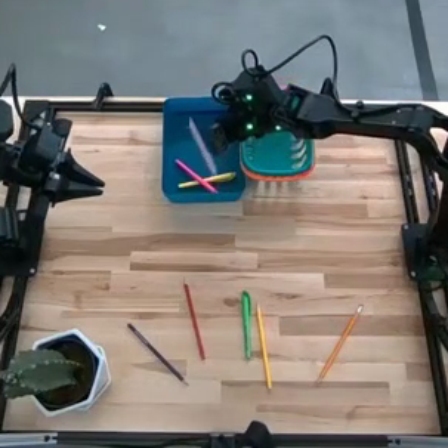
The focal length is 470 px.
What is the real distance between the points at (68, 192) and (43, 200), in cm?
6.8
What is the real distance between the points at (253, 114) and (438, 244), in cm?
43.7
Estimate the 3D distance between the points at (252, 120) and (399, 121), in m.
0.271
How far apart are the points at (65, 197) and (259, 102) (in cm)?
36.1
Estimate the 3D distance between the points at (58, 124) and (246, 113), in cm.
34.0
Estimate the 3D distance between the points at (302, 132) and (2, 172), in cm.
48.1
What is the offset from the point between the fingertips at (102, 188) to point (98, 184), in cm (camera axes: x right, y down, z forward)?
-0.7, -0.7, -0.2
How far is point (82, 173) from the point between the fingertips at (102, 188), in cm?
4.0
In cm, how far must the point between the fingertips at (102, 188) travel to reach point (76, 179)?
4.4
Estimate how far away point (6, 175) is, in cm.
68.6
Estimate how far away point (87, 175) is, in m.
0.744
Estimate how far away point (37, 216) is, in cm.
65.4
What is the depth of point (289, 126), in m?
0.809
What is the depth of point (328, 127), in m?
0.791
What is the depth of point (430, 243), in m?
0.921
